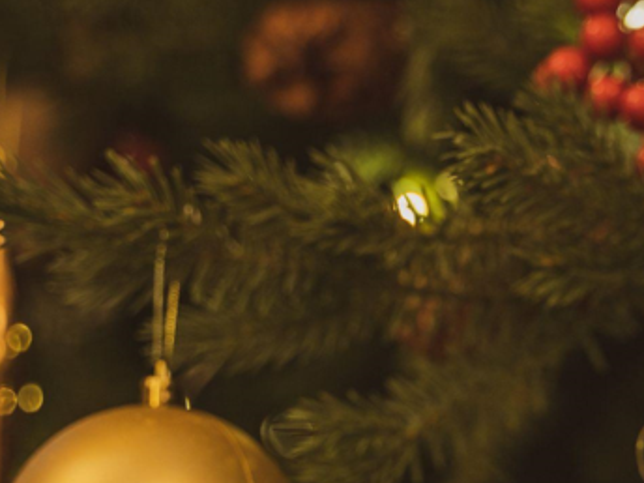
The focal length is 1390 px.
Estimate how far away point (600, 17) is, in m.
0.30
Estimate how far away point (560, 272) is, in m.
0.28
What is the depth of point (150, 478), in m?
0.28
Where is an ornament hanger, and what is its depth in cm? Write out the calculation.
Position in the image: (161, 330)
Endpoints: (160, 407), (165, 231)
Size in the image = √((165 - 160)² + (407 - 231)²) = 176 px
True size ≈ 4.0 cm
Distance = focal length · true size / size in the image = 1390 · 4.0 / 176 = 31.6 cm
